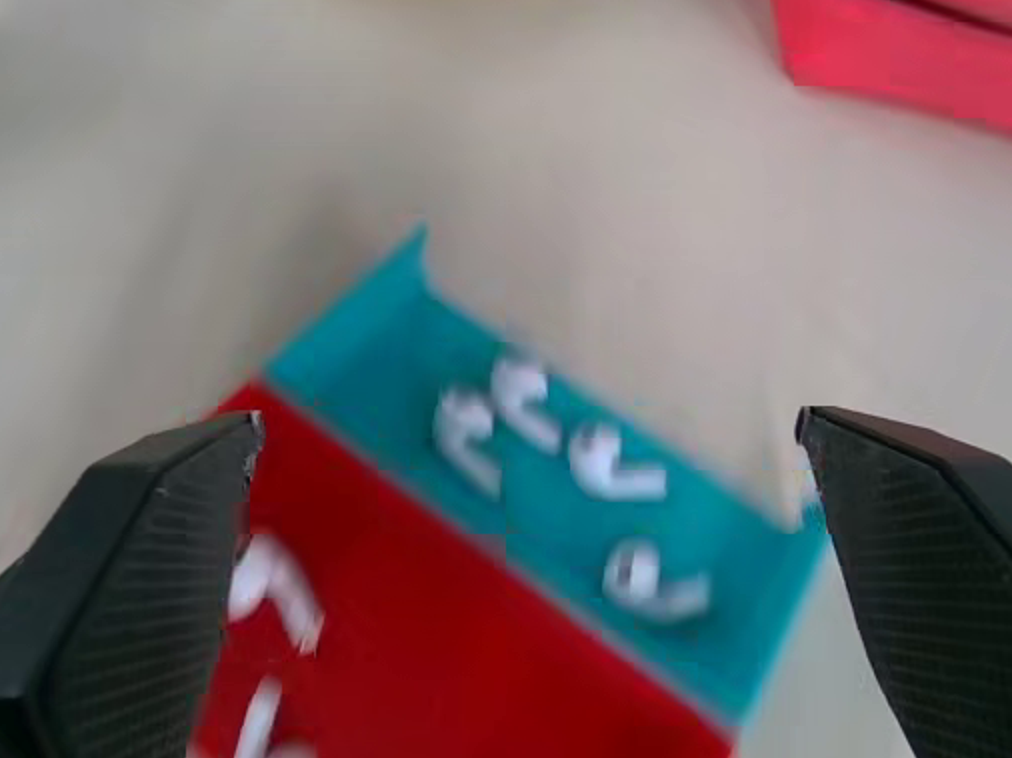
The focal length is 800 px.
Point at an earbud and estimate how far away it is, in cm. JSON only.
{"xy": [601, 475], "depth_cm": 23.1}
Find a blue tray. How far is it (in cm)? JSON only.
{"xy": [415, 355], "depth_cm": 25.0}
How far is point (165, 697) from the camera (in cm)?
7.2
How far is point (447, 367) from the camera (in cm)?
25.0
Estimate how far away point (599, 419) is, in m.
0.25
